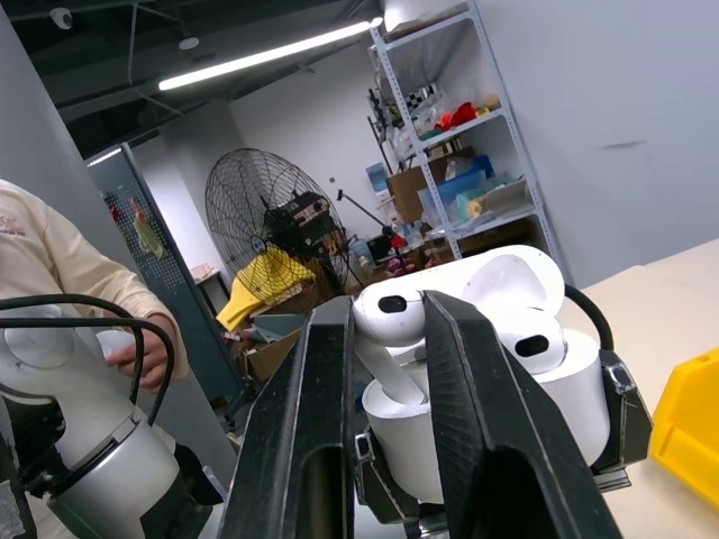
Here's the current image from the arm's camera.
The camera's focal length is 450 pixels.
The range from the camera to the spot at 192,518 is 27 cm.
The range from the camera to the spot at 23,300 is 24 cm.
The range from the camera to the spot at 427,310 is 9 cm.
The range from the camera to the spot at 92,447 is 24 cm.
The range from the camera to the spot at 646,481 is 31 cm.
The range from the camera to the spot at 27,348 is 22 cm.
